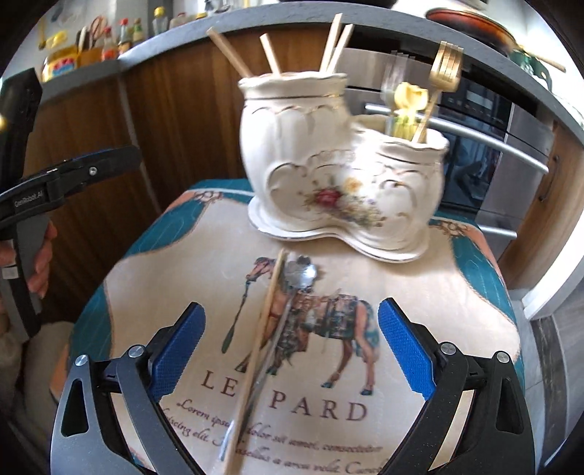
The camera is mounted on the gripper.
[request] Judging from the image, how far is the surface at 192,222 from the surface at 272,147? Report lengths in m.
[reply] 0.151 m
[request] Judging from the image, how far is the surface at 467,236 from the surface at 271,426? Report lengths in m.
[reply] 0.281 m
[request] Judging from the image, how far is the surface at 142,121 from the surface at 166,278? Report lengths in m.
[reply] 0.442 m
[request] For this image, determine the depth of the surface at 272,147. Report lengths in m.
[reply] 0.145 m
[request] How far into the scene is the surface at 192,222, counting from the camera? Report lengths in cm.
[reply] 24.6 cm
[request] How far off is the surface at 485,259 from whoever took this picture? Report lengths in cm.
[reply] 18.9 cm
